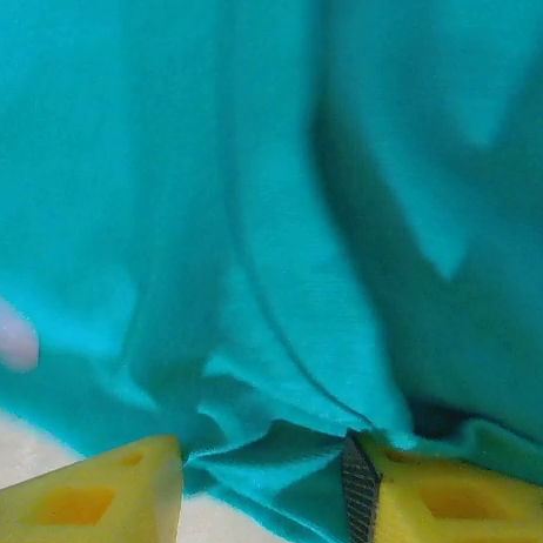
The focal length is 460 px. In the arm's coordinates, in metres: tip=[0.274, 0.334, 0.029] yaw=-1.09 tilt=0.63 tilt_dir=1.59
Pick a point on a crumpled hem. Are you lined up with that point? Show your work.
Crumpled hem: at (262, 453)
Where the gripper would land if lowered vertically: (289, 435)
Error right in the picture: about -0.006 m
Error up in the picture: about -0.006 m
Picture right, in the arm's axes = (cos(yaw), sin(yaw)) = (cos(-1.09), sin(-1.09)) = (0.462, -0.887)
Picture up, in the arm's axes = (-sin(yaw), cos(yaw)) = (0.887, 0.462)
Move = error right * picture right + error up * picture up = -0.006 * (0.462, -0.887) + (-0.006) * (0.887, 0.462) = (-0.008, 0.003) m
New position = tip + move = (0.274, 0.334) + (-0.008, 0.003) = (0.266, 0.337) m
Length of the move = sqrt((-0.008)^2 + 0.003^2) = 0.009 m
Lined up (within 0.02 m)? 0.009 < 0.02, so yes
